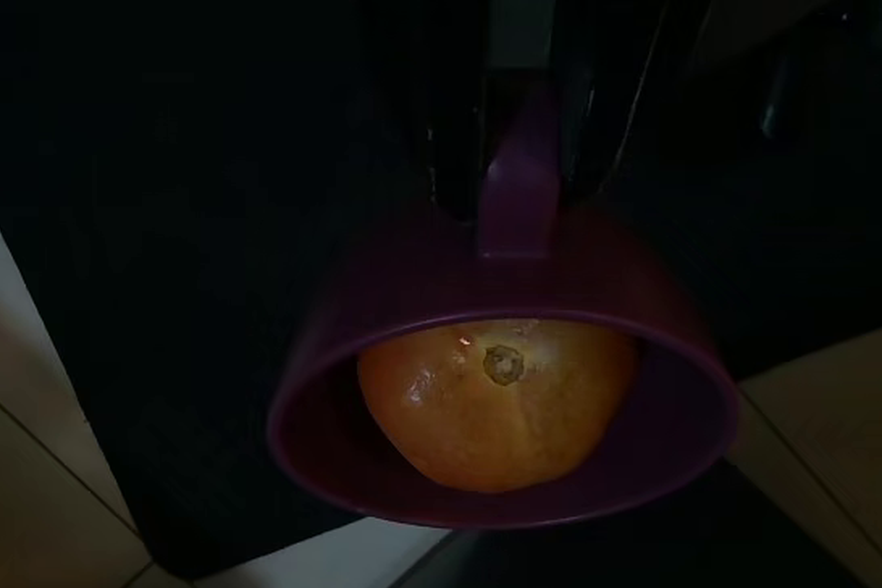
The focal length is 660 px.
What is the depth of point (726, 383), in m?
0.12
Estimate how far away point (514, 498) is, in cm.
16.4
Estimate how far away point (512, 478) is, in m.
0.14
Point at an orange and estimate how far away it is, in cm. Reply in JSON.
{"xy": [496, 403], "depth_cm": 13.5}
